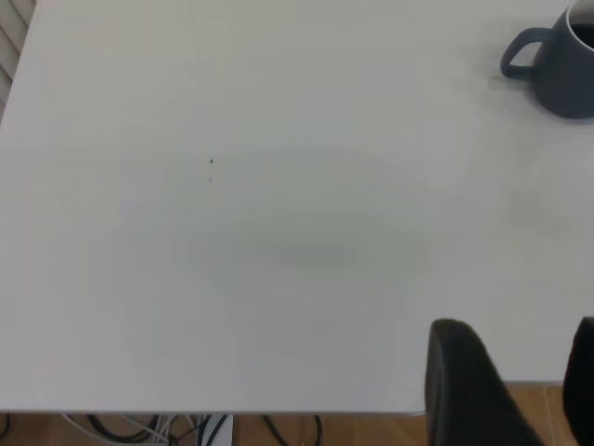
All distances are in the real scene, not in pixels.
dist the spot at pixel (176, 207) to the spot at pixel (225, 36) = 20.5 centimeters
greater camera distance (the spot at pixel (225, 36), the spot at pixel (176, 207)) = The spot at pixel (225, 36)
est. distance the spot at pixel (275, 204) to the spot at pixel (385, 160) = 11.3 centimeters
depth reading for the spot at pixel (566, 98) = 53.3 centimeters
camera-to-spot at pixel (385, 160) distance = 53.7 centimeters
